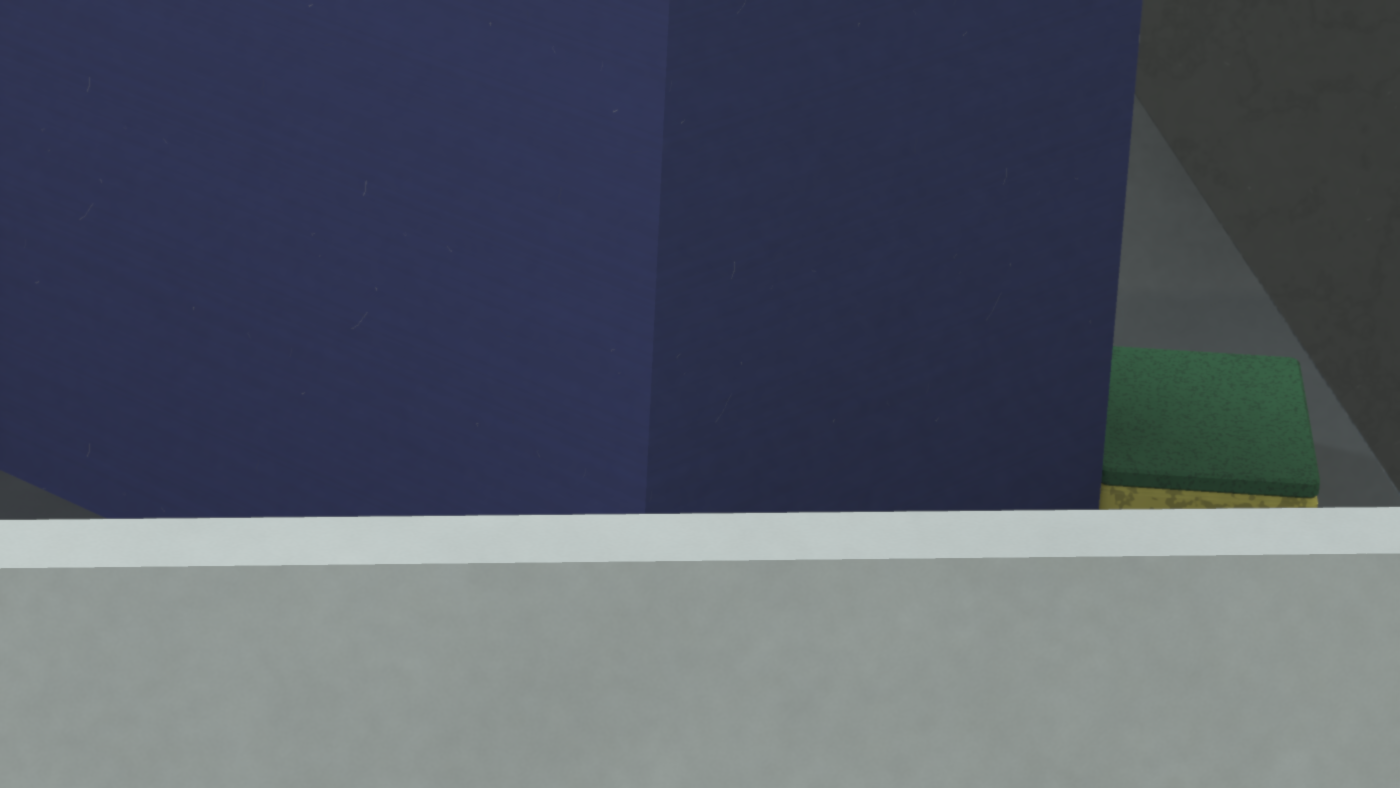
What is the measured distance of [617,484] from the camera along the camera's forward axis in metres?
1.28

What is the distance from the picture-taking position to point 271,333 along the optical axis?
1357 millimetres

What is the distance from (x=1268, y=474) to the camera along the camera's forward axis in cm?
143.3

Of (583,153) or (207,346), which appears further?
(207,346)

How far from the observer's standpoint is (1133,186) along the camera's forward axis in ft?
5.72

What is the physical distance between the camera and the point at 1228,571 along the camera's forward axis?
0.85 metres

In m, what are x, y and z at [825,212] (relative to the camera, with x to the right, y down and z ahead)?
(0.033, -0.048, 1.293)

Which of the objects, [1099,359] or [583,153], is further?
[1099,359]

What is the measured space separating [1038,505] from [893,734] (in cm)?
56.4

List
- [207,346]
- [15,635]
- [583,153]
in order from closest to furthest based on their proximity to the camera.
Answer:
[15,635]
[583,153]
[207,346]

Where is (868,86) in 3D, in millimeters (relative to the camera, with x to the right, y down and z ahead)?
(45, -82, 1291)

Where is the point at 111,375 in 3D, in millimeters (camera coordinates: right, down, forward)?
(-171, -5, 1411)

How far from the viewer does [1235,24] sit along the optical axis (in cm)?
308.1

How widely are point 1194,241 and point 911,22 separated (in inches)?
16.34

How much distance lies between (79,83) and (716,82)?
23.1cm

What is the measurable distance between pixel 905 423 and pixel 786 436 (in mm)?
52

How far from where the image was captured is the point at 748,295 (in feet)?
4.20

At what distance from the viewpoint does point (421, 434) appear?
4.348ft

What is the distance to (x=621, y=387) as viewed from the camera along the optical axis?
4.157 ft

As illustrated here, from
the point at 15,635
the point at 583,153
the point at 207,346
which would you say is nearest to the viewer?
the point at 15,635

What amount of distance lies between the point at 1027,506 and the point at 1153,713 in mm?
551

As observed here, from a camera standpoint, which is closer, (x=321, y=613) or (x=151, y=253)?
(x=321, y=613)

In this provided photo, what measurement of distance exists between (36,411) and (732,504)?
24.9 centimetres
